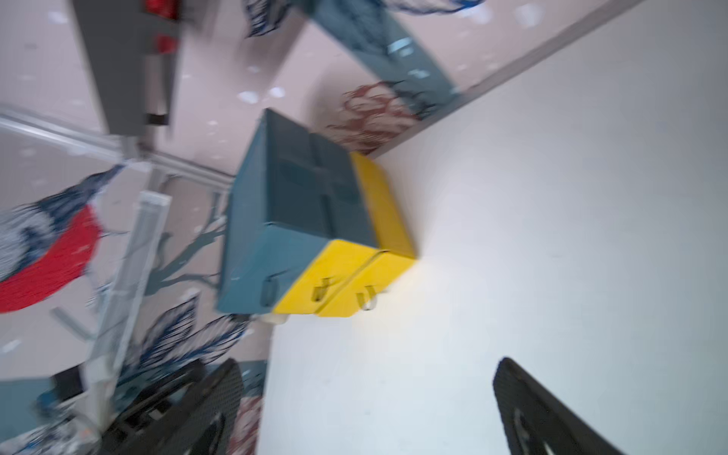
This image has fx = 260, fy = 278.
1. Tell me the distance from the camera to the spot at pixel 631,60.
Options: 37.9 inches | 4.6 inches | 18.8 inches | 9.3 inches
9.3 inches
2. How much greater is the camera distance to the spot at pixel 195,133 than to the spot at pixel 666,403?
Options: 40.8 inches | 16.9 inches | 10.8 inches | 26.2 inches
16.9 inches
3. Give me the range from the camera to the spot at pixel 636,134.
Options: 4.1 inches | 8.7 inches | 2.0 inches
8.7 inches
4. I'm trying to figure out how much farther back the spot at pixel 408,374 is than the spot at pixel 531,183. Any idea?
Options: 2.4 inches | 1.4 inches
2.4 inches
